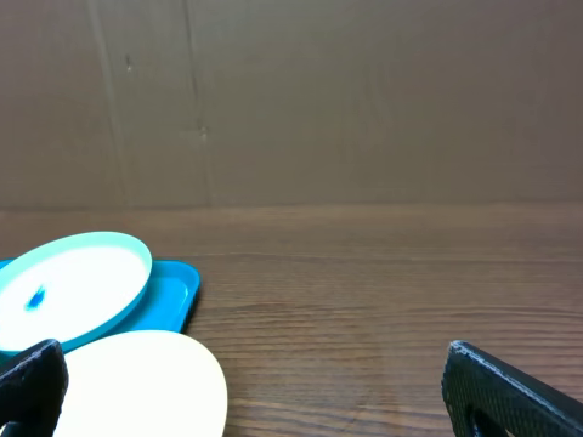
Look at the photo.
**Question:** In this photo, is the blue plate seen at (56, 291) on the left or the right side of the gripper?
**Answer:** left

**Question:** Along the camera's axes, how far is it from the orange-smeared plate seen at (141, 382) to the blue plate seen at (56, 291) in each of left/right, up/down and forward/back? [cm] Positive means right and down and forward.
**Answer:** -13.4, -4.8, 13.1

